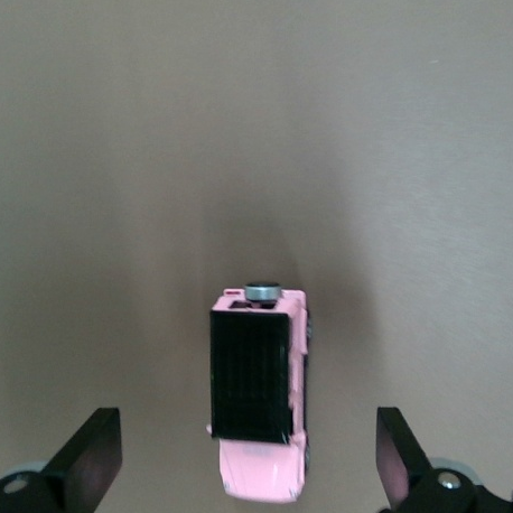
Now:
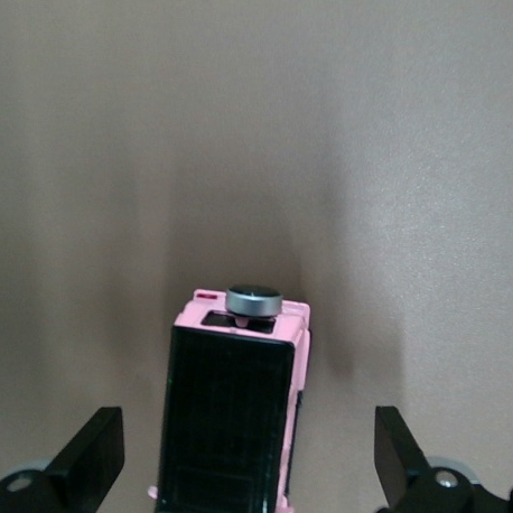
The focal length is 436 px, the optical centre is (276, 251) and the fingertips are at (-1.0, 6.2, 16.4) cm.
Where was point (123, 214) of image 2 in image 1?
[171, 239]
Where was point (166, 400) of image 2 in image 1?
[211, 361]
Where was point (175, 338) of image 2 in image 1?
[212, 319]
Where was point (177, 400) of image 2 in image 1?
[218, 360]
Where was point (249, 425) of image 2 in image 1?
[266, 370]
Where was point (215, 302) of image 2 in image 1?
[238, 296]
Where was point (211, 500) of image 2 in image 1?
[247, 423]
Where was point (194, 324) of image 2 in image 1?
[223, 308]
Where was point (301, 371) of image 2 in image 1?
[301, 337]
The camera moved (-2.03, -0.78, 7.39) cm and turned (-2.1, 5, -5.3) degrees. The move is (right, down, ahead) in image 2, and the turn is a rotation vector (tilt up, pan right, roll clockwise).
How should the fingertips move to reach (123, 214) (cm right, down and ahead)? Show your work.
Match in image 1: (171, 239)
Lens distortion: small
With the camera's turn undone = (171, 239) rotated by (2.1, -5, 5.3) degrees = (132, 211)
Parallax in x = 132 - 123 = 9 px, too small to triangulate
Depth: about 19.9 cm
Right of the camera = (x - centre x) * depth / focal length = (123 - 276) * 19.9 / 436 = -7.0 cm
Down from the camera = (y - centre y) * depth / focal length = (214 - 251) * 19.9 / 436 = -1.7 cm
From the fingertips = (right, down, depth) - fingertips = (-7.0, -1.7, 19.9) - (-1.0, 6.2, 16.4) = (-6.0, -7.9, 3.5) cm
Would the fingertips close on that exact spot? no
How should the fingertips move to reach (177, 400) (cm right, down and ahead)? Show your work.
Match in image 1: (218, 360)
Lens distortion: small
With the camera's turn undone = (218, 360) rotated by (2.1, -5, 5.3) degrees = (170, 337)
Parallax in y = 337 - 400 = -63 px
Pixels from centre = 337 - 251 = 86 px
Depth = (focal length * move down - pixels from centre * move ahead) / parallax = (436 * (-0.78) - 86 * 7.39) / (-63) = (-340.08 - 635.54) / (-63) = -975.62 / (-63) = 15.5 cm
Right of the camera = (x - centre x) * depth / focal length = (177 - 276) * 15.5 / 436 = -3.5 cm
Down from the camera = (y - centre y) * depth / focal length = (400 - 251) * 15.5 / 436 = 5.3 cm
From the fingertips = (right, down, depth) - fingertips = (-3.5, 5.3, 15.5) - (-1.0, 6.2, 16.4) = (-2.5, -0.9, -0.9) cm
Would the fingertips close on that exact spot? maybe
